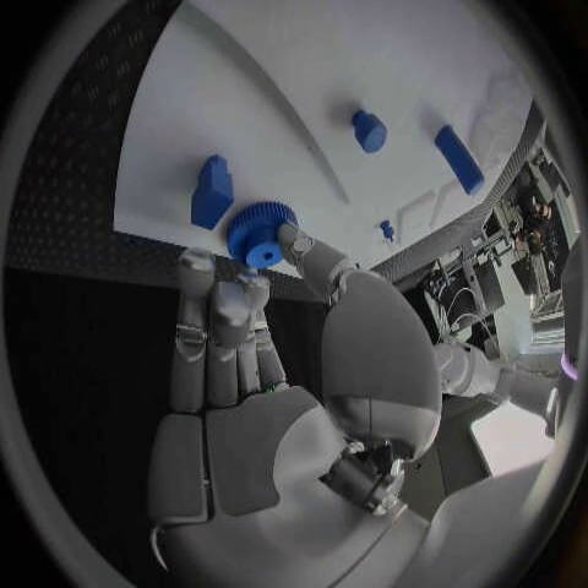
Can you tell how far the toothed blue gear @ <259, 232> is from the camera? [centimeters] 11.1
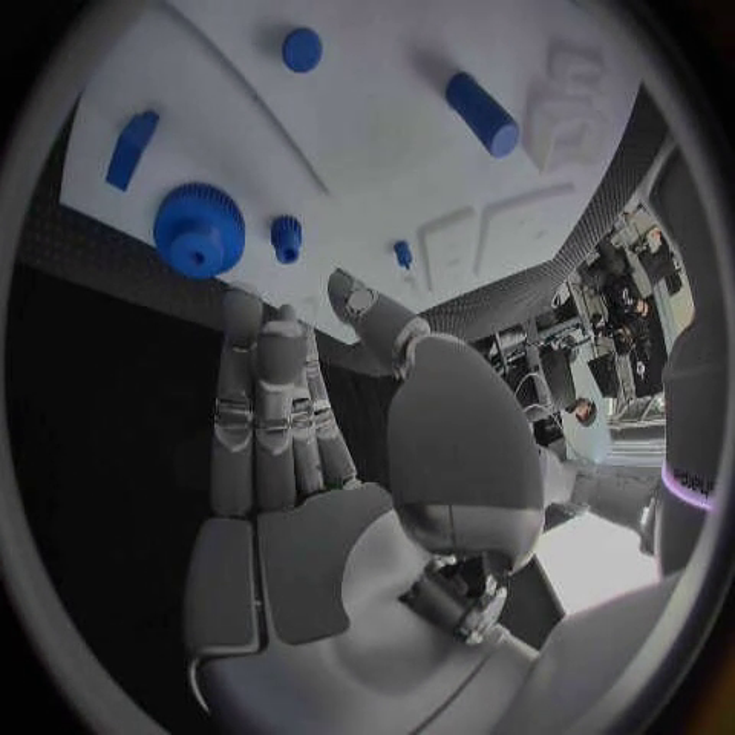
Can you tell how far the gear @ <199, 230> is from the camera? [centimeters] 8.4
